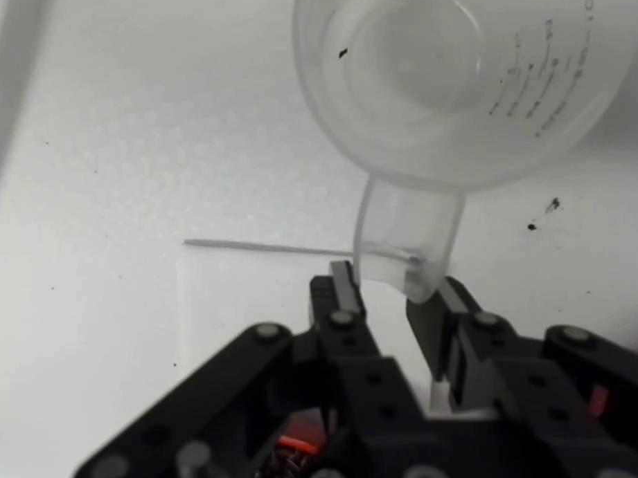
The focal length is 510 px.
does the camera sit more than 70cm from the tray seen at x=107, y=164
no
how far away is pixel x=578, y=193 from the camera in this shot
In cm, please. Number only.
24.1
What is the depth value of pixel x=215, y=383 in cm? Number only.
10.1
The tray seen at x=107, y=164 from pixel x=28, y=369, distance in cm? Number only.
17.4
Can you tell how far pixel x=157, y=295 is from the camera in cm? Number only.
30.9
